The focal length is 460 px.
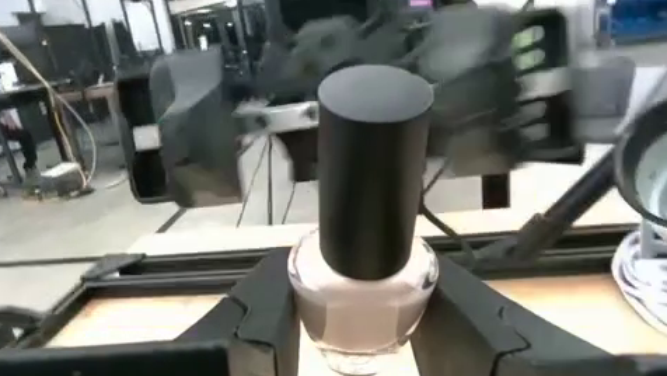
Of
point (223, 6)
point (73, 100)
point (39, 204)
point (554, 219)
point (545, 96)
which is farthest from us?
point (223, 6)

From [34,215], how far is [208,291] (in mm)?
3879

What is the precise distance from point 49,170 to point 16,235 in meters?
1.08

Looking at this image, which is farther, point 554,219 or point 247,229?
point 247,229

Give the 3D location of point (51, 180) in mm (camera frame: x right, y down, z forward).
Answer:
(-2556, -68, 3967)

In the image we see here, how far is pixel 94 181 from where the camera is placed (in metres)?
4.28

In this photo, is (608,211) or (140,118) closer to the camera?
(140,118)

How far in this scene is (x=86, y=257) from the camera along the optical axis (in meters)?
2.72

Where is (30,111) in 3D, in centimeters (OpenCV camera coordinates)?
(-295.7, -74.2, 424.3)

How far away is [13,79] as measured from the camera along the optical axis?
12.884 ft

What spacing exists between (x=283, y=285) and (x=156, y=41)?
539.7 centimetres

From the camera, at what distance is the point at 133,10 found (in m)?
4.69

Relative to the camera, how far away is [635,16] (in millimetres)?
4597

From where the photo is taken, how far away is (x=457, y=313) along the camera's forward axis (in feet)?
0.24

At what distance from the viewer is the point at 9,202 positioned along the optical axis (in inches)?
160.15

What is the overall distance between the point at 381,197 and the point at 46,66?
4978 mm

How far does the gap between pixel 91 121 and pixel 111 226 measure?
1.85 m

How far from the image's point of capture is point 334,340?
8.4cm

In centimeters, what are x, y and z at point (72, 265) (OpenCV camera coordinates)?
(-157.3, 46.9, 265.4)

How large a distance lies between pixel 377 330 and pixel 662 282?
0.41 meters

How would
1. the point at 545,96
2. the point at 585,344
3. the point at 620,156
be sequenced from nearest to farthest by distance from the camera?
the point at 585,344 → the point at 545,96 → the point at 620,156

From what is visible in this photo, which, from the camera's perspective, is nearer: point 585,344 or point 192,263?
point 585,344

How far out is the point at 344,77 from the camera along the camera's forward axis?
0.235ft
